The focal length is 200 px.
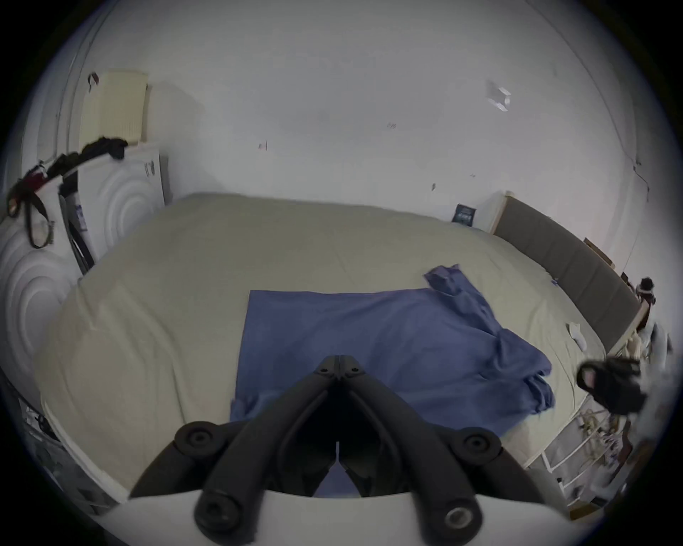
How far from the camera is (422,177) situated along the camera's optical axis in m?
1.02

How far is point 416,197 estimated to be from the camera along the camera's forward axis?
1.09 meters

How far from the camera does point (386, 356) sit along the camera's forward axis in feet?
0.99

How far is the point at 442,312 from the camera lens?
1.300ft

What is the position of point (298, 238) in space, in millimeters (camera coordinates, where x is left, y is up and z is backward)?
(128, 105, -585)

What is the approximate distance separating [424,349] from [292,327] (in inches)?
9.10

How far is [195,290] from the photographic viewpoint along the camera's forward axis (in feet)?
1.11

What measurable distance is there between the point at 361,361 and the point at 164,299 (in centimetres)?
39.5

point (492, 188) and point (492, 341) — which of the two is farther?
point (492, 188)

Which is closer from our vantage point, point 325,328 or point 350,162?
point 325,328

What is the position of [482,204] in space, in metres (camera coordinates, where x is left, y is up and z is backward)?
(-0.982, 0.486, -1.141)

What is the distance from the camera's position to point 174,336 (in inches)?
9.75

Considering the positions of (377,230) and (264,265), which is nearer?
(264,265)

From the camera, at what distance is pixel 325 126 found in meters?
0.83

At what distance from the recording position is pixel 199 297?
0.33 meters

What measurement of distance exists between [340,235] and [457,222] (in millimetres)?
993

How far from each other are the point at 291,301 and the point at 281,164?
0.85 metres

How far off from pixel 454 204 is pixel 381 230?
749 mm

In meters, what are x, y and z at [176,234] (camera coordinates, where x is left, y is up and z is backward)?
(0.530, 0.126, -0.497)

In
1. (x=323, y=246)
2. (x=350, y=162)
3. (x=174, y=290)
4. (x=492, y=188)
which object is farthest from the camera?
(x=492, y=188)

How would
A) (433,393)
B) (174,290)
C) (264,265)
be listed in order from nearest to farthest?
(433,393) → (174,290) → (264,265)

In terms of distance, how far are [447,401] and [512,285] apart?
0.60 m

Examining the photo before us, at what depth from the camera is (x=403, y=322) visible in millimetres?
355
